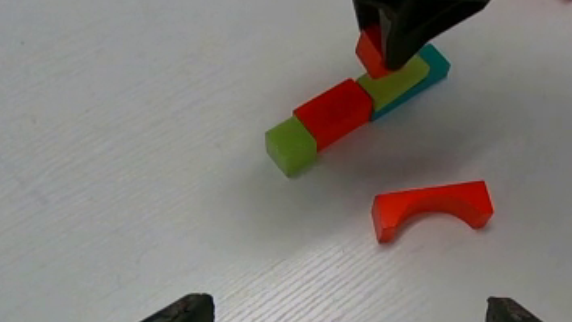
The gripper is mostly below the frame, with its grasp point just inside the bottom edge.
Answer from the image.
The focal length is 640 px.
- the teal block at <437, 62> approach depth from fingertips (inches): 12.5
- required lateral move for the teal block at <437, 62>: right
